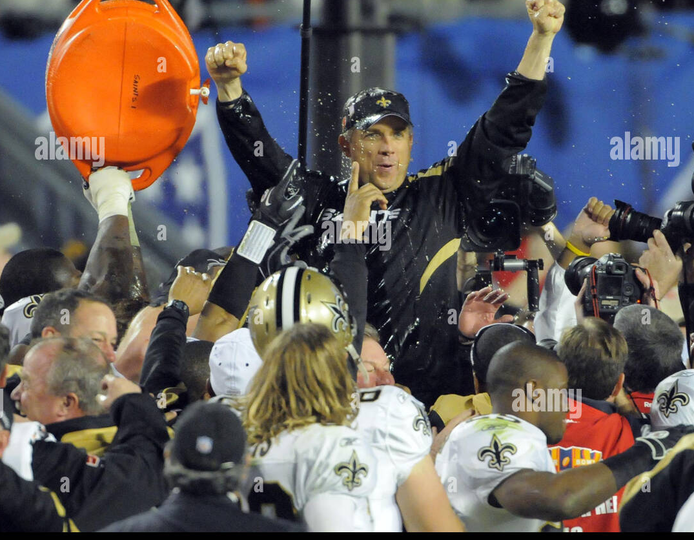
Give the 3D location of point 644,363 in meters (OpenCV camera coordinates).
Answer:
(0.86, 0.27, 6.79)

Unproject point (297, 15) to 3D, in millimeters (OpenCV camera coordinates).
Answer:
(-283, -1450, 13442)

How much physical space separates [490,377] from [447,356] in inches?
72.1

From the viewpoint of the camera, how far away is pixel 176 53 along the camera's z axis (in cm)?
789

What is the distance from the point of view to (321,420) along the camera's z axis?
4.71 meters

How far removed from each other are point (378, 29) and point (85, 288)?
559 centimetres

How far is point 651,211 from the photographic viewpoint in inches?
531

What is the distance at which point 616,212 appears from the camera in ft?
28.8

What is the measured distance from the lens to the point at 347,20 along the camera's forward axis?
41.3ft

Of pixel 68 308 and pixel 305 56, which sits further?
pixel 305 56

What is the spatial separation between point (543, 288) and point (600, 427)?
3610 millimetres

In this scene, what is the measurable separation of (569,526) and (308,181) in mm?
2115

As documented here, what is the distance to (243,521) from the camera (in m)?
4.15

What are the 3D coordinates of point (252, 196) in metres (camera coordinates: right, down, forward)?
(-0.31, -0.24, 7.75)

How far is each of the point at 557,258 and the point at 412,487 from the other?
5158 mm

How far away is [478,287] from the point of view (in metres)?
8.03

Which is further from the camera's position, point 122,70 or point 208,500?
point 122,70

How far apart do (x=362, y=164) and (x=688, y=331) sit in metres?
1.54

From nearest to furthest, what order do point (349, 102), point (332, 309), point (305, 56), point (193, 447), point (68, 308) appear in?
point (193, 447), point (332, 309), point (68, 308), point (349, 102), point (305, 56)

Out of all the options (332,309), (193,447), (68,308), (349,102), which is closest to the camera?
(193,447)

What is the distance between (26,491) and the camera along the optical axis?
180 inches

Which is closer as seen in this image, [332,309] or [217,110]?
[332,309]
